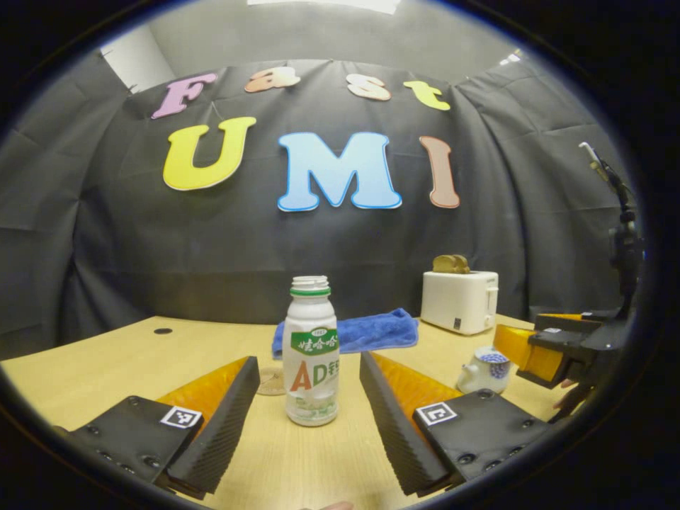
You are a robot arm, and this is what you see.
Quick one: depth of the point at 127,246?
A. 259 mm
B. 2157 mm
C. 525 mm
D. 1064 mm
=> C
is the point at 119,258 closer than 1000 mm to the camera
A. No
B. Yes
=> B
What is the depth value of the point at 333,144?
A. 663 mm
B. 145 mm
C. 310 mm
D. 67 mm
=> A
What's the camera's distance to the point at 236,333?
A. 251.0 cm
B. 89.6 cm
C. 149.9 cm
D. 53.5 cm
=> D
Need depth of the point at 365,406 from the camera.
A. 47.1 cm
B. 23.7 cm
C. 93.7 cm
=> B
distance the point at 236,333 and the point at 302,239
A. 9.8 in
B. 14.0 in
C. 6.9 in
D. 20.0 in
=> B
